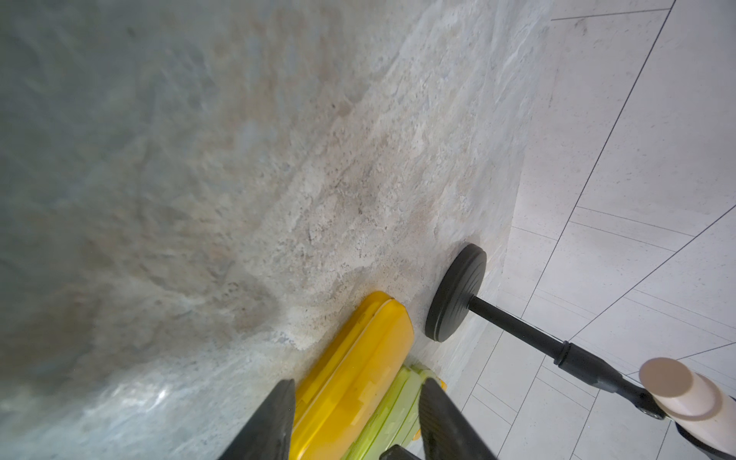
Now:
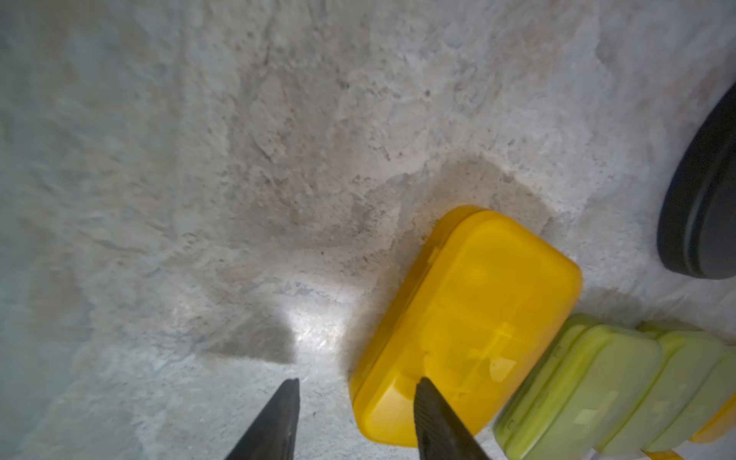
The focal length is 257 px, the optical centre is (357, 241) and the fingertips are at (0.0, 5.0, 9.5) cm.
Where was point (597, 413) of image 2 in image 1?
[395, 424]
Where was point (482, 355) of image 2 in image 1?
[370, 387]
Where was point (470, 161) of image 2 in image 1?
[387, 266]
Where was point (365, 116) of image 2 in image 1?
[360, 230]
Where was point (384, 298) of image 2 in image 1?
[322, 347]
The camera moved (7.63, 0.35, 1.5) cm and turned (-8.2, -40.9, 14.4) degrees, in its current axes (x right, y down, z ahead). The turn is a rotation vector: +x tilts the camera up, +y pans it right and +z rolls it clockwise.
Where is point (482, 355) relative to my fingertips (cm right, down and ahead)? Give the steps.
Same point in image 1: (370, 387)
Lens distortion: small
With the camera's turn undone = (370, 387) rotated by (8.2, 40.9, -14.4) degrees = (643, 353)
Parallax in x = 643 - 482 = 161 px
Pixels from centre = 643 - 357 = 286 px
Depth = (focal length * move right - pixels from centre * move ahead) / parallax = (257 * 7.63 - 286 * 1.5) / 161 = (1960.91 - 429) / 161 = 1531.91 / 161 = 9.5 cm
Right of the camera ≈ 4.6 cm
Down from the camera ≈ 4.0 cm
Offset = (right, down, depth) - fingertips = (4.6, 4.0, 9.5) - (0.0, 5.0, 9.5) = (4.6, -1.0, 0.0) cm
Between the fingers? maybe
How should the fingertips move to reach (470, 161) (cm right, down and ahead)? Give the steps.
Same point in image 1: (387, 266)
Lens distortion: small
With the camera's turn undone = (387, 266) rotated by (8.2, 40.9, -14.4) degrees = (639, 187)
Parallax in x = 639 - 470 = 169 px
Pixels from centre = 639 - 357 = 282 px
Depth = (focal length * move right - pixels from centre * move ahead) / parallax = (257 * 7.63 - 282 * 1.5) / 169 = (1960.91 - 423) / 169 = 1537.91 / 169 = 9.1 cm
Right of the camera = (x - centre x) * depth / focal length = (470 - 357) * 9.1 / 257 = 4.0 cm
Down from the camera = (y - centre y) * depth / focal length = (161 - 241) * 9.1 / 257 = -2.8 cm
Offset = (right, down, depth) - fingertips = (4.0, -2.8, 9.1) - (0.0, 5.0, 9.5) = (4.0, -7.8, -0.4) cm
Between the fingers? no
